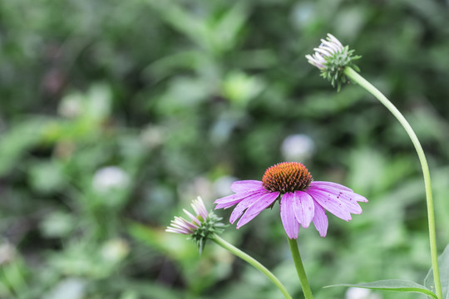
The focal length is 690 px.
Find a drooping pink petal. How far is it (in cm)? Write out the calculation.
Location: (343, 198)
Edges: (314, 187), (361, 208)
Apparent size = sqrt((361 - 314)**2 + (208 - 187)**2) = 51 px
Real size ~ 3.0 cm
Distance from the camera = focal length * real size / apparent size = 690 * 3.0 / 51 = 40.6 cm
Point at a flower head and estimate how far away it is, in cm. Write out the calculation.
Location: (291, 198)
Edges: (216, 200), (364, 202)
Apparent size = sqrt((364 - 216)**2 + (202 - 200)**2) = 148 px
Real size ~ 8.8 cm
Distance from the camera = focal length * real size / apparent size = 690 * 8.8 / 148 = 41.0 cm
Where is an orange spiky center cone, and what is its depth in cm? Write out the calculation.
Location: (286, 177)
Edges: (262, 179), (311, 175)
Apparent size = sqrt((311 - 262)**2 + (179 - 175)**2) = 49 px
Real size ~ 3.0 cm
Distance from the camera = focal length * real size / apparent size = 690 * 3.0 / 49 = 42.2 cm
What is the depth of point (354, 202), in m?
0.40
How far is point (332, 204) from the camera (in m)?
0.40
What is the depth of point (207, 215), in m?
0.41
